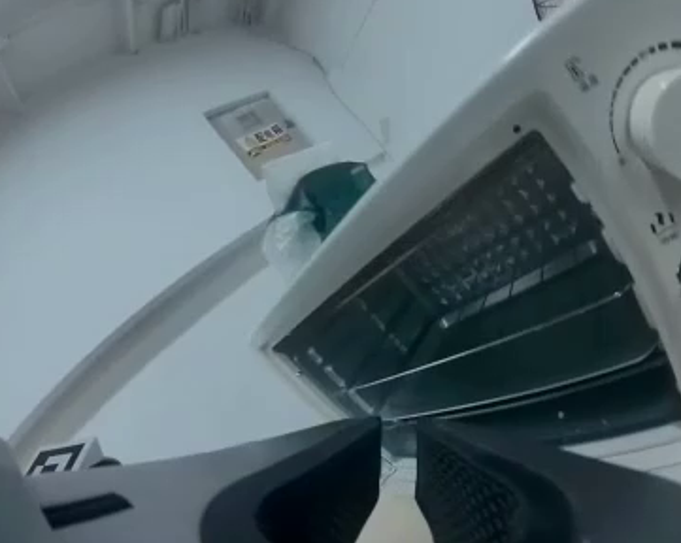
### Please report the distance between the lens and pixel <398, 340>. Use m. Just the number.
0.410

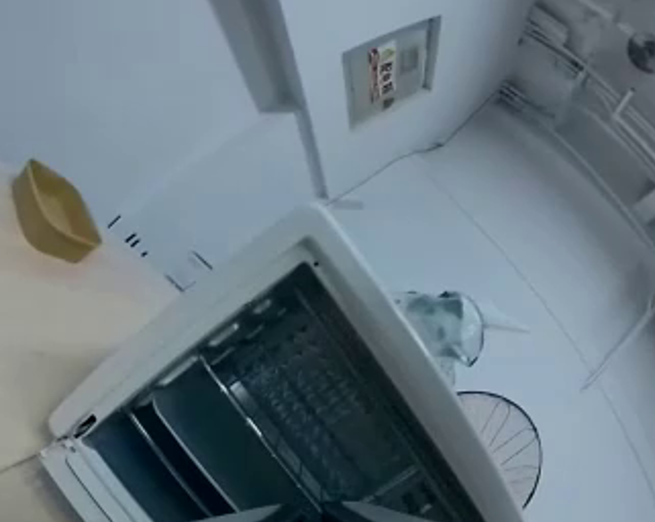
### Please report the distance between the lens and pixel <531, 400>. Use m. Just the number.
1.388

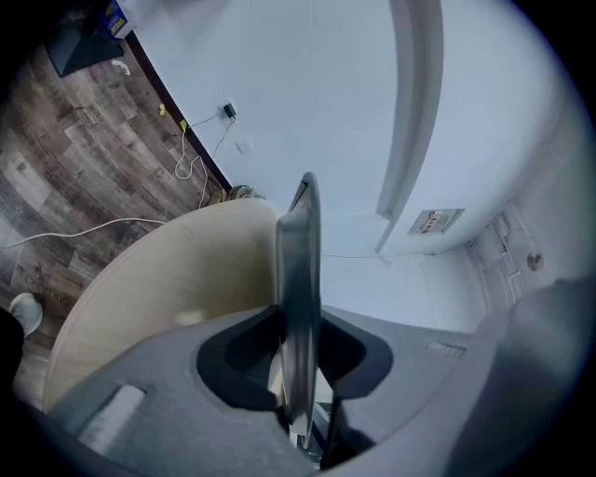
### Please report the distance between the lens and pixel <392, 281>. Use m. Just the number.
1.490

